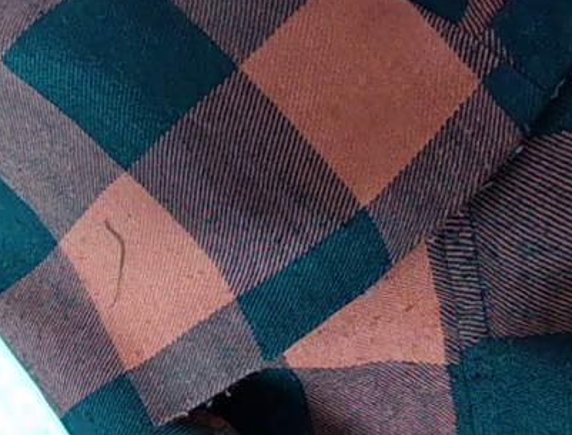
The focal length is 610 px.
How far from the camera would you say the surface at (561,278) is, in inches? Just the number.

4.1

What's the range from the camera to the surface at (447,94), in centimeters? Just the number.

10.5

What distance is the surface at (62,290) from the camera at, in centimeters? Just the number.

14.4

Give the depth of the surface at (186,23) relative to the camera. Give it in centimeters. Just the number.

11.8

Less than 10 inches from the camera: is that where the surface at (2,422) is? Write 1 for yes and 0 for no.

1

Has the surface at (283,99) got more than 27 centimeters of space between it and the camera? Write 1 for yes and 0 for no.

0

